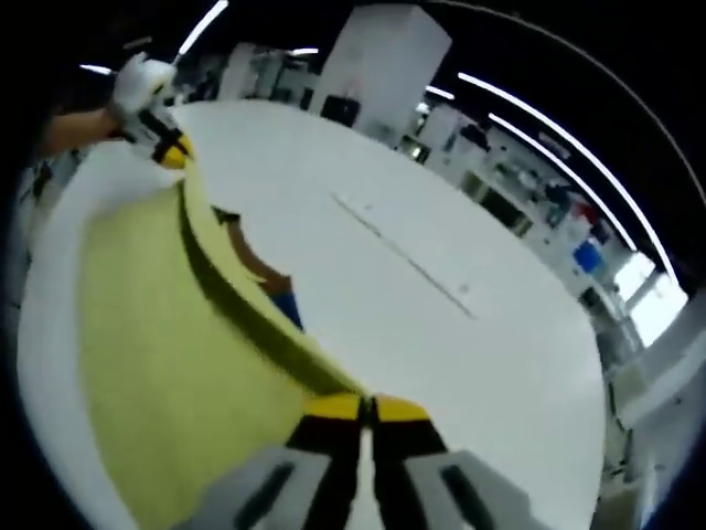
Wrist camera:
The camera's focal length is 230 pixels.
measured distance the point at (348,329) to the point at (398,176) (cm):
53.8
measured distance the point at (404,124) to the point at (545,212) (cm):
410.7
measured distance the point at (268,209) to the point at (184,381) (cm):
24.1
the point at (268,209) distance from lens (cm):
28.1
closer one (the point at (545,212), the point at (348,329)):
point at (348,329)
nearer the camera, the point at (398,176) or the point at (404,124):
point at (398,176)
